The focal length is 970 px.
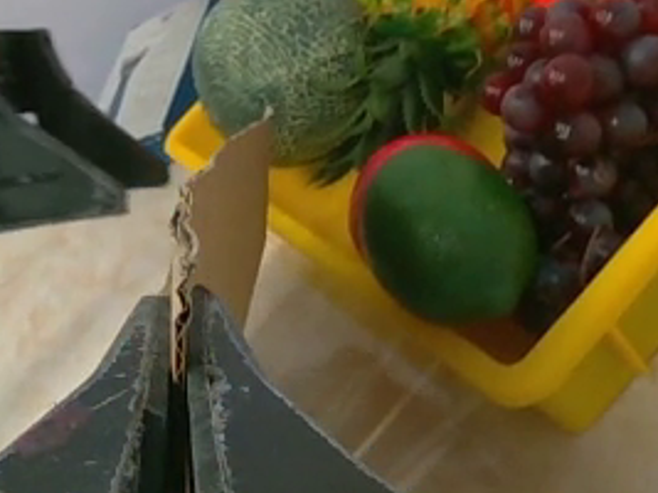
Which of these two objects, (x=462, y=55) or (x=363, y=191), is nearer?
(x=363, y=191)

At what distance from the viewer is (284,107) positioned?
558mm

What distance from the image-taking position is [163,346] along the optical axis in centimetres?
11.7

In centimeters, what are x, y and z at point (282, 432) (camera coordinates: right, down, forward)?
(-0.5, 1.7, 9.3)

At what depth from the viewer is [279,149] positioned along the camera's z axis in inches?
22.84

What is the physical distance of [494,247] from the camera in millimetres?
375

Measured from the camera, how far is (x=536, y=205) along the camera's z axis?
1.379ft

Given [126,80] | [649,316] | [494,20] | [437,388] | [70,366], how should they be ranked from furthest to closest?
[126,80], [70,366], [494,20], [437,388], [649,316]

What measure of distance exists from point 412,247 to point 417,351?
123 mm

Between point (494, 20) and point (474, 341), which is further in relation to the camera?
point (494, 20)

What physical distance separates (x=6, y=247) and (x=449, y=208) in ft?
1.94

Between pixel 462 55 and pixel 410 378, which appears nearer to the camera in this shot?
pixel 410 378

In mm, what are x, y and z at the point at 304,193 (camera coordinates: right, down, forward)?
(-16, -34, 615)

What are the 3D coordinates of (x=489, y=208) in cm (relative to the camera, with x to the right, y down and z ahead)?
(6.0, -1.5, 38.0)

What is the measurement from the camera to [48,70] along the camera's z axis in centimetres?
54.3

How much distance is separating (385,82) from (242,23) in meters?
0.10

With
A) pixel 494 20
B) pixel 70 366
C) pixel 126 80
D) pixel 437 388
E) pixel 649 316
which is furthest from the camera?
pixel 126 80

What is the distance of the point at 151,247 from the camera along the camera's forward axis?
27.89 inches

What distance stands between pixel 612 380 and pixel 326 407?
15.5cm

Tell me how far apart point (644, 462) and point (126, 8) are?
0.72 m

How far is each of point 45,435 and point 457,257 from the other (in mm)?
295

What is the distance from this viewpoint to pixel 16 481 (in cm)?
7.7

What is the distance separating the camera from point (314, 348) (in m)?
0.54
